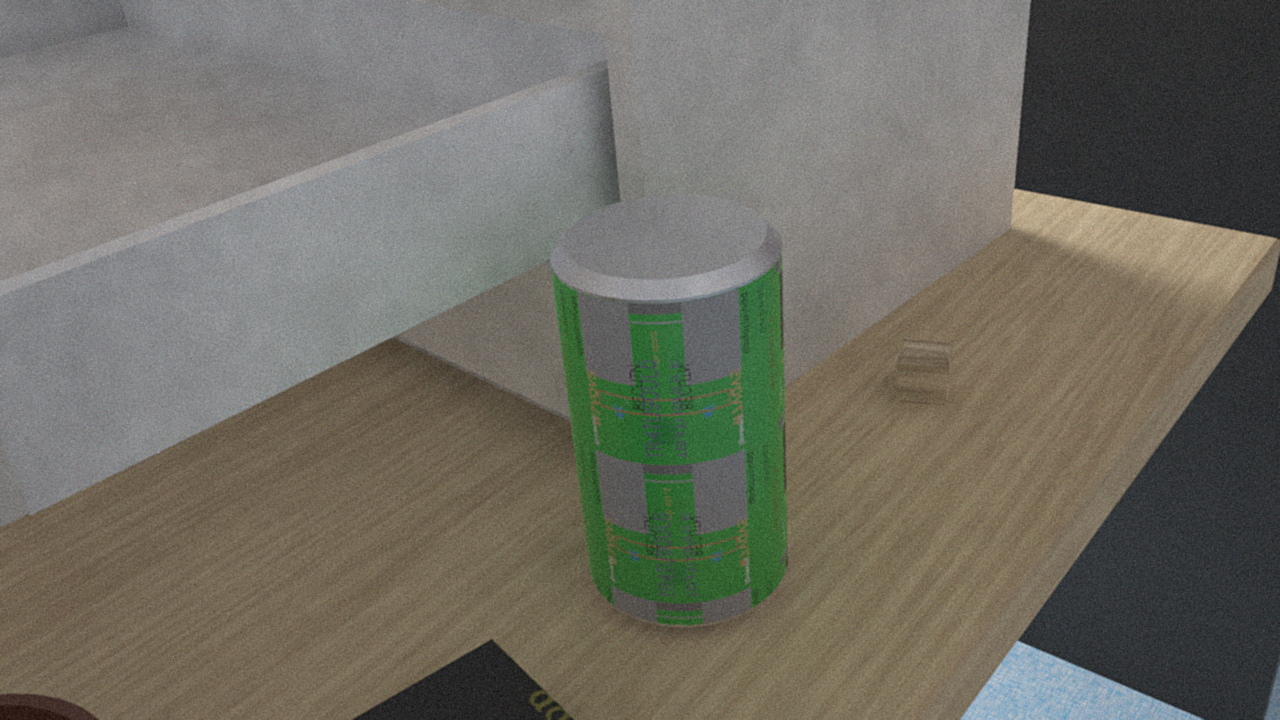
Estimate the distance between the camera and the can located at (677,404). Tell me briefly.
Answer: Depth: 32 cm.
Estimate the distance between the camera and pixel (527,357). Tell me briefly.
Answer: Depth: 45 cm.
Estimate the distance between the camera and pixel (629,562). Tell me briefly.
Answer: Depth: 35 cm.
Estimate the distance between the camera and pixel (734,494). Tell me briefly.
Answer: Depth: 34 cm.
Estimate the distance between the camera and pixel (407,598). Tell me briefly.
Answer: Depth: 39 cm.
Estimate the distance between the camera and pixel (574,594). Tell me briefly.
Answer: Depth: 38 cm.
